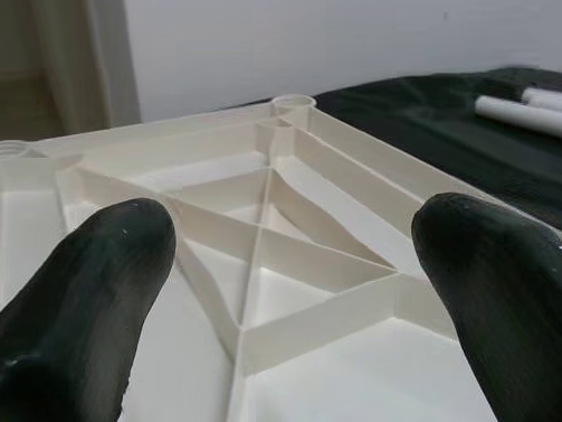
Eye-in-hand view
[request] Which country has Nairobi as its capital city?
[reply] Kenya
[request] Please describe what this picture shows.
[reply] The picture shows two rounded gripper fingers in front of a pale, shallow structure divided by thin intersecting walls, with a dark covering and white cylindrical items in the background.
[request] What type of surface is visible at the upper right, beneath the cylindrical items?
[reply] The cylindrical items are lying on a dark surface that resembles fabric or plastic sheeting.
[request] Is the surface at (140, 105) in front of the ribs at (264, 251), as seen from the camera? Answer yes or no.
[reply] No.
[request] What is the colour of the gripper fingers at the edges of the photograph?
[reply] The gripper fingers are black.
